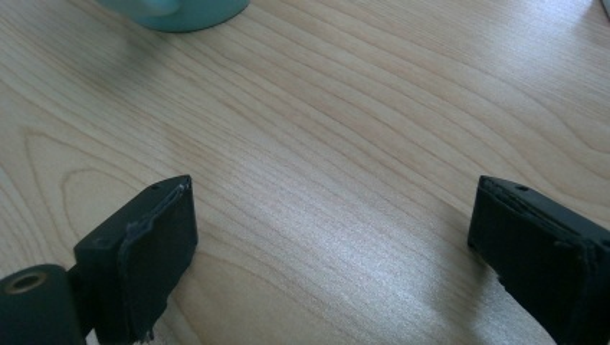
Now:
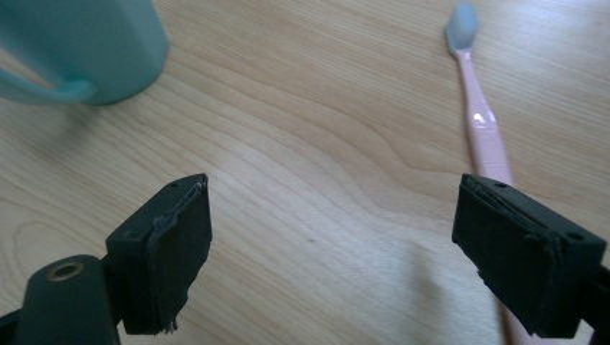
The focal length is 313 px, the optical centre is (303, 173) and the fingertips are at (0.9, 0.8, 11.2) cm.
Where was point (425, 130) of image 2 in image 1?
[601, 106]
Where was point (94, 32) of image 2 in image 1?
out of view
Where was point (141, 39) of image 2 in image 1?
out of view
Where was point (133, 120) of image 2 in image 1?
[217, 54]
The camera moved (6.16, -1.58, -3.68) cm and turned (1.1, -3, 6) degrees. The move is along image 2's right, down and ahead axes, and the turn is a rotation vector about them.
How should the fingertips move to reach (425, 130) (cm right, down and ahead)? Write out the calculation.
In image 1: (601, 106)
Lens distortion: small
Corrected for the turn = (601, 106) rotated by (-1.1, 3, -6) degrees = (623, 76)
Disparity in x = 623 - 425 = 198 px
Pixels from centre = 623 - 303 = 320 px
Depth = (focal length · move right - pixels from centre · move ahead) / disparity = (313 · 6.16 - 320 · (-3.68)) / 198 = (1928.08 - (-1177.6)) / 198 = 3105.68 / 198 = 15.7 cm
Right of the camera = (x - centre x) · depth / focal length = (425 - 303) · 15.7 / 313 = 6.1 cm
Down from the camera = (y - centre y) · depth / focal length = (130 - 173) · 15.7 / 313 = -2.2 cm
From the fingertips = (right, down, depth) - fingertips = (6.1, -2.2, 15.7) - (0.9, 0.8, 11.2) = (5.2, -3.0, 4.5) cm
Between the fingers? no
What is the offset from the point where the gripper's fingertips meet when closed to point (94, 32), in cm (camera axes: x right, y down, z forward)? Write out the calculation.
In image 1: out of view, so can't triangulate
Depth ≈ 15.0 cm
Right of the camera = (x - centre x) · depth / focal length = (94 - 303) · 15.0 / 313 = -10.0 cm
Down from the camera = (y - centre y) · depth / focal length = (32 - 173) · 15.0 / 313 = -6.8 cm
From the fingertips = (right, down, depth) - fingertips = (-10.0, -6.8, 15.0) - (0.9, 0.8, 11.2) = (-10.9, -7.6, 3.8) cm
Between the fingers? no
